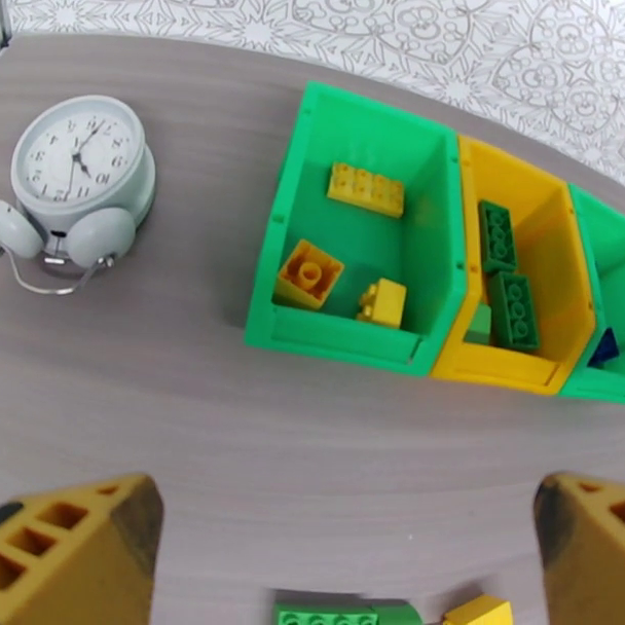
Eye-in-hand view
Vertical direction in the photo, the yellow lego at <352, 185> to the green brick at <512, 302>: down.
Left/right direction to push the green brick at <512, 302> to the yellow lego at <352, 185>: left.
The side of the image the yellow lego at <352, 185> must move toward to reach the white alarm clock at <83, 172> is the left.
